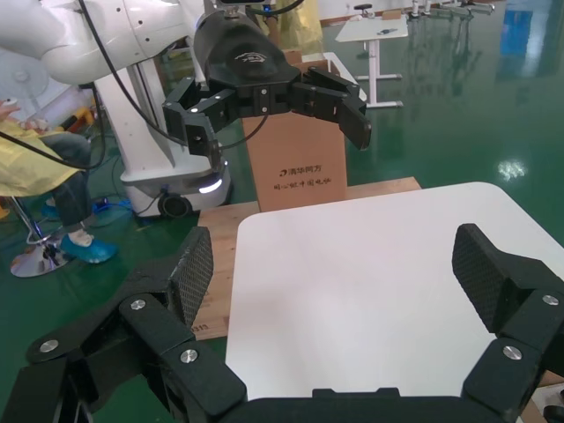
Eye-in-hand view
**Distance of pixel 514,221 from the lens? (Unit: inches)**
Roughly 28.1 inches.

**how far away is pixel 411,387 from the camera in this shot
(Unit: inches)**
18.7 inches, roughly.

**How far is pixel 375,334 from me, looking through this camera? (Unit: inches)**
I'd say 21.6 inches.

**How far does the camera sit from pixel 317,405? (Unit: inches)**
I'd say 2.6 inches.

